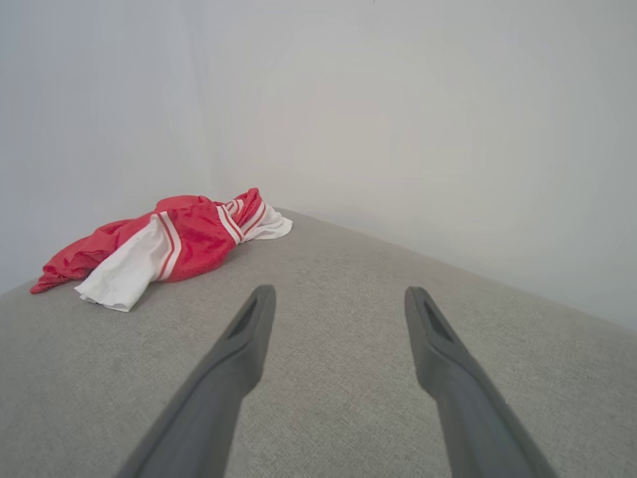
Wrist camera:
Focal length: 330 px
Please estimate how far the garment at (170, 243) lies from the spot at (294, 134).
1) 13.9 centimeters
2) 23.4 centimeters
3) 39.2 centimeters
3

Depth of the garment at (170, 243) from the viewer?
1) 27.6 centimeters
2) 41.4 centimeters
2

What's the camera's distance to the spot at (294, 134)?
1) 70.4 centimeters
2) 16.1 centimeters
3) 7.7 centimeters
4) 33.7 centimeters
1

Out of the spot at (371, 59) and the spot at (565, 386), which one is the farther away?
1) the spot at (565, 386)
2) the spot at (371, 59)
2

